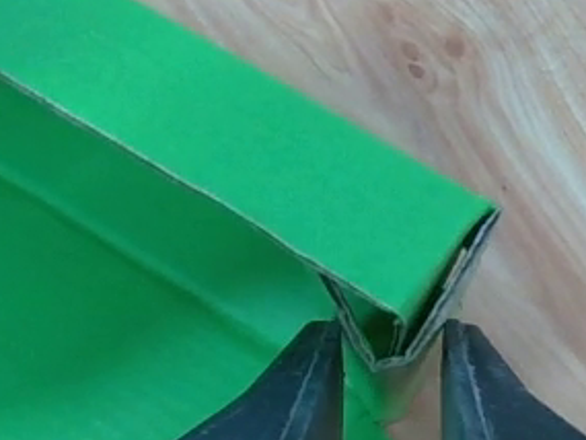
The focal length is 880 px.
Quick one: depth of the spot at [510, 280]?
195 mm

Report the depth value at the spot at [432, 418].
187 mm

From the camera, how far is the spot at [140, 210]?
204 mm

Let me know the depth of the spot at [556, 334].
191 mm

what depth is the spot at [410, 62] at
212 mm

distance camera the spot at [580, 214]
198 mm

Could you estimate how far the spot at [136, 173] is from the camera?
207 mm

